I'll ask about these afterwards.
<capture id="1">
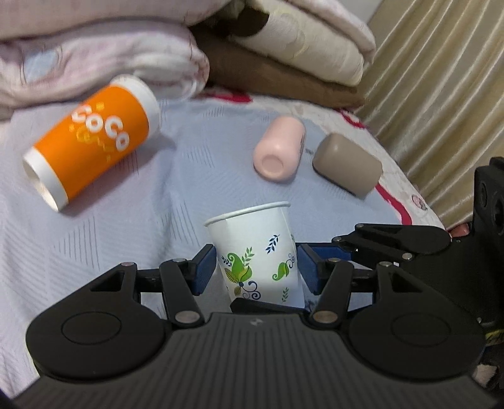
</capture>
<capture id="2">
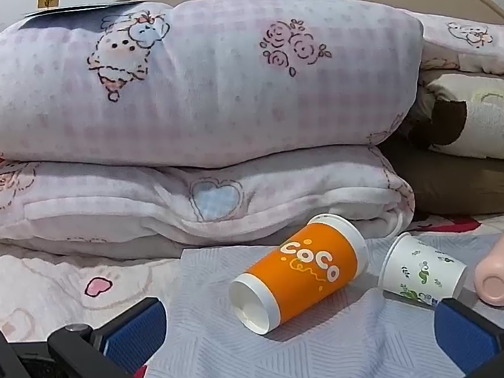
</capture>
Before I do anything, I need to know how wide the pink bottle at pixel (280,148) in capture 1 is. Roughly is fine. I'd put it at 60mm.
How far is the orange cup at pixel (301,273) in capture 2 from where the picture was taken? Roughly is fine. It's roughly 391mm from the lens.
